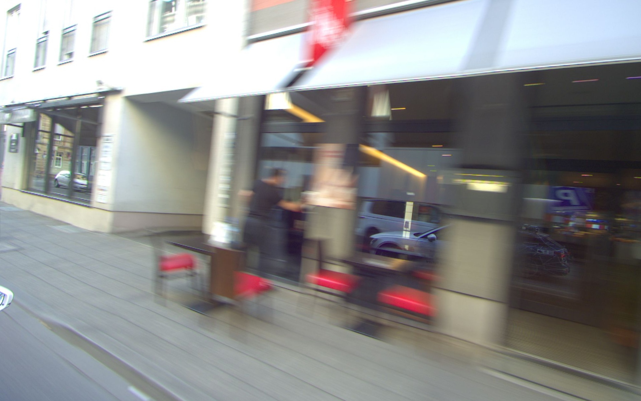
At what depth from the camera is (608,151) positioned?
692 cm

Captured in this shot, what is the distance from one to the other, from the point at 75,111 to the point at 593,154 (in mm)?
12693

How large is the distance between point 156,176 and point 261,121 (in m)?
4.29

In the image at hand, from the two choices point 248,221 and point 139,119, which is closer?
point 248,221

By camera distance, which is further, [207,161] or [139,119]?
[207,161]

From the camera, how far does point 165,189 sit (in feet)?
27.8

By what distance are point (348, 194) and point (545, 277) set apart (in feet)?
15.4

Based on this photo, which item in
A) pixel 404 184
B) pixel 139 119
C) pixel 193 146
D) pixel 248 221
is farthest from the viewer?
pixel 404 184

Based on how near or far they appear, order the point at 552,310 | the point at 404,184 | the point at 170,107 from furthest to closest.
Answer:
the point at 404,184, the point at 170,107, the point at 552,310

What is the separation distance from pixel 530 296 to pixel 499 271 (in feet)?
12.4

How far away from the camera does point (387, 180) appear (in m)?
11.8

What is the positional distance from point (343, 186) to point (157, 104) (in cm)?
554

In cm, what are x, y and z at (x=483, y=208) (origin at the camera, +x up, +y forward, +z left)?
(1, 347, -171)

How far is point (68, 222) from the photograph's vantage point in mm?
8453

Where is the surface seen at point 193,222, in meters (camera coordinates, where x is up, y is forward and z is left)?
(-0.35, 9.30, 3.63)

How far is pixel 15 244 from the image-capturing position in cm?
651

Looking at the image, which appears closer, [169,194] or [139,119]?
[139,119]

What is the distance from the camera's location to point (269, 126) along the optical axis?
5292 millimetres

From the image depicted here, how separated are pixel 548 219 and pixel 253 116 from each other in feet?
23.8

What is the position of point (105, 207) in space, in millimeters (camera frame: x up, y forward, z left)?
(53, 7488, 4908)

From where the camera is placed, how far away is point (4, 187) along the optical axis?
11.0 metres

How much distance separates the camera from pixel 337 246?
436cm

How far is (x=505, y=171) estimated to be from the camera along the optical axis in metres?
3.34
